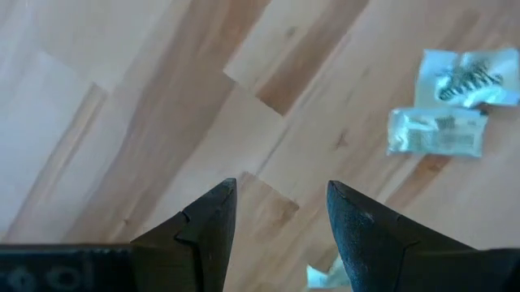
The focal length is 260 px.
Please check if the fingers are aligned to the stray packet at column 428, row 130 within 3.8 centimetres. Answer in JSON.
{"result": false}

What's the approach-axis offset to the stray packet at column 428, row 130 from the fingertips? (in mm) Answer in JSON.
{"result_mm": 56}

